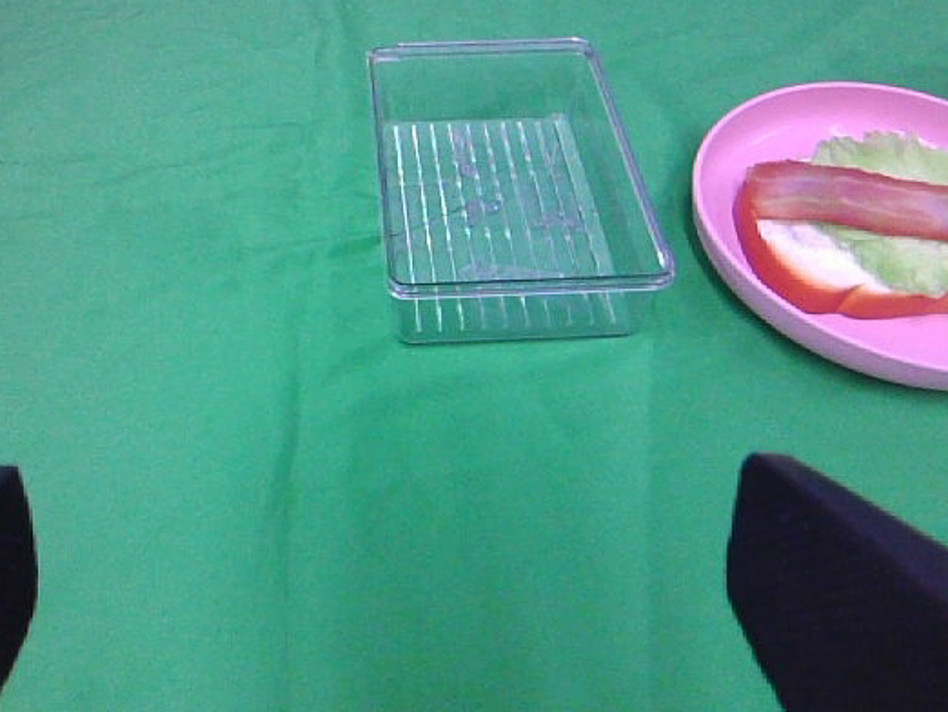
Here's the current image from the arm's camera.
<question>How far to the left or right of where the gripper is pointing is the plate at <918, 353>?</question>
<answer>26.3 cm to the right</answer>
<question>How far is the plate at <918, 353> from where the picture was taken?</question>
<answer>around 43.5 cm</answer>
